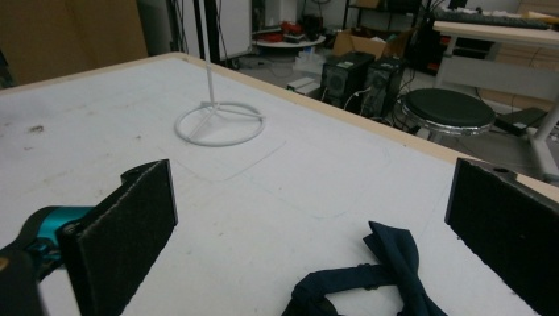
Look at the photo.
the depth at point 34,45?
(A) 243.6cm (B) 372.2cm (C) 104.4cm (D) 159.5cm
Answer: (D)
How much farther from the camera is point 276,74 than point 397,77?
(A) 133.5cm (B) 380.1cm (C) 225.3cm (D) 79.2cm
Answer: (D)
How far into the scene is point 298,217, counting from the camera?
(A) 58.9cm (B) 120.3cm (C) 28.8cm
Answer: (C)
How far back from point 185,240 is point 92,108 along the optical axis?
(A) 14.1cm (B) 21.2cm
Answer: (B)
Please tell me the depth of point 214,74 as seen from the camera.
(A) 31.1cm (B) 243.7cm (C) 122.7cm (D) 61.8cm
Answer: (D)
How far is point 397,77 away from point 298,217?
(A) 369.6cm (B) 166.0cm (C) 551.5cm (D) 247.7cm
Answer: (B)
